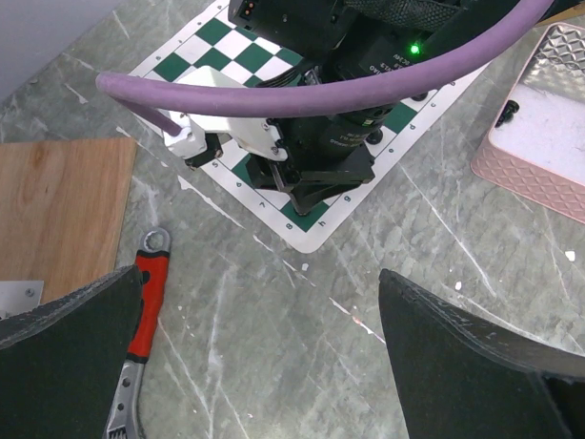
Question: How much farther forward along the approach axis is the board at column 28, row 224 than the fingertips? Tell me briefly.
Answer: That'd be 20.3 cm.

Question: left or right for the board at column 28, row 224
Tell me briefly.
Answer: I'd say left.

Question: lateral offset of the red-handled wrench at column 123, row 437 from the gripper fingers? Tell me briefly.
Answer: Roughly 12.5 cm left.

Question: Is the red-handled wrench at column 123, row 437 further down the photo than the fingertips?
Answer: Yes.

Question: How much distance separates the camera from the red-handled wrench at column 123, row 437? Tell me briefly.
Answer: Estimated at 35.2 cm.

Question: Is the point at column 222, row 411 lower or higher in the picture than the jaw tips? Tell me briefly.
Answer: The point at column 222, row 411 is lower in the picture.

